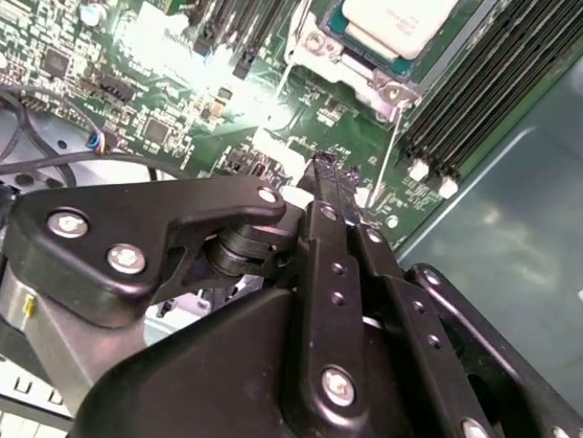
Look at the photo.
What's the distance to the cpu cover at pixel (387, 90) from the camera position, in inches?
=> Looks like 8.1 inches.
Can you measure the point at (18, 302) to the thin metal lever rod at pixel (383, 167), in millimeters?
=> Approximately 196 millimeters.
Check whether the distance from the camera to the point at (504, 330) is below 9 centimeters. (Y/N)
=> N
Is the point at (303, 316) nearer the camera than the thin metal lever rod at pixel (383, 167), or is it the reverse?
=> It's the point at (303, 316).
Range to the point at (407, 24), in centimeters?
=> 18.6 centimeters.
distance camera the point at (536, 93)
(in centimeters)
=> Roughly 20.8 centimeters from the viewpoint.
